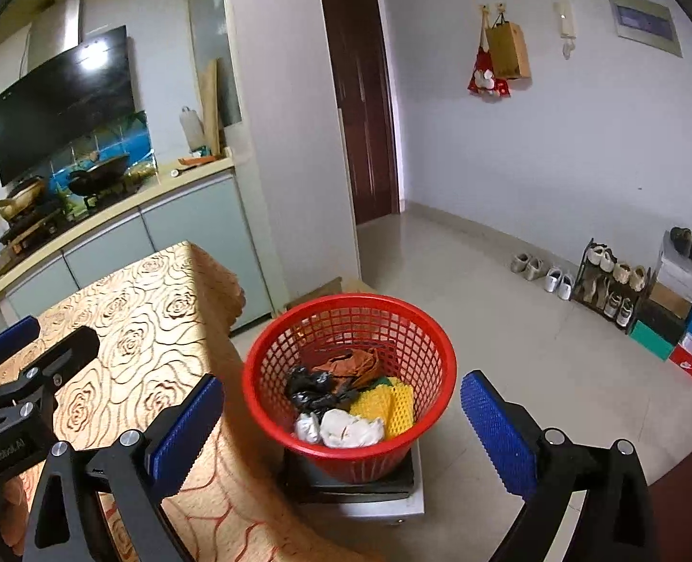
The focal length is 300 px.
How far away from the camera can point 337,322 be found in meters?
0.37

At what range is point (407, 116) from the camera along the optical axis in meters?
1.92

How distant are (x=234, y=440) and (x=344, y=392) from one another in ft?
0.49

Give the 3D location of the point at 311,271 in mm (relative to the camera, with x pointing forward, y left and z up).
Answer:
(1073, 125, 34)

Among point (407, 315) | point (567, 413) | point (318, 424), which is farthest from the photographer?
point (567, 413)

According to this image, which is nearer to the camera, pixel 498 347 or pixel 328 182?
pixel 328 182

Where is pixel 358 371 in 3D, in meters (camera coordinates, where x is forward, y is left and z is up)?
(0.340, -0.015, -0.108)

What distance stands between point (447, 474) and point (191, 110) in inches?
74.15

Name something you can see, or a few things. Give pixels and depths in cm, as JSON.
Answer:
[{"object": "dark low stand", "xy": [345, 481], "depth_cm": 31.3}]

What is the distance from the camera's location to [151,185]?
907mm

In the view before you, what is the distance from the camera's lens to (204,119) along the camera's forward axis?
3.292ft

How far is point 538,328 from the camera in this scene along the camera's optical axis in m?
1.11

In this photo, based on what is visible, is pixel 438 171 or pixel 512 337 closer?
pixel 512 337

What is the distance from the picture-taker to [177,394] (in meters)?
0.24

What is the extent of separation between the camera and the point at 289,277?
1.03 metres

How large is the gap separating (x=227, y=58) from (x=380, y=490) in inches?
44.02

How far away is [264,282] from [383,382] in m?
1.03

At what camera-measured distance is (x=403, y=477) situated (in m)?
0.32
